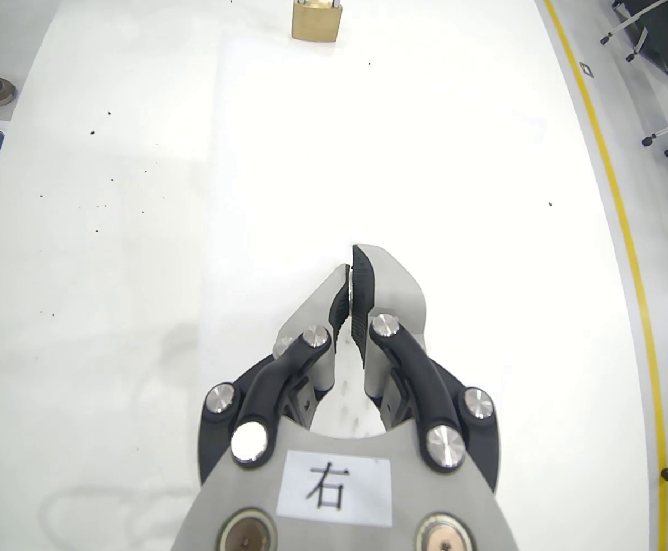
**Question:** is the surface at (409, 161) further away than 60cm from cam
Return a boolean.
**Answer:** false

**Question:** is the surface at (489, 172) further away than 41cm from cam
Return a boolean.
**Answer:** false

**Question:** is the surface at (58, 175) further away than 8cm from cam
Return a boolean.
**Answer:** true

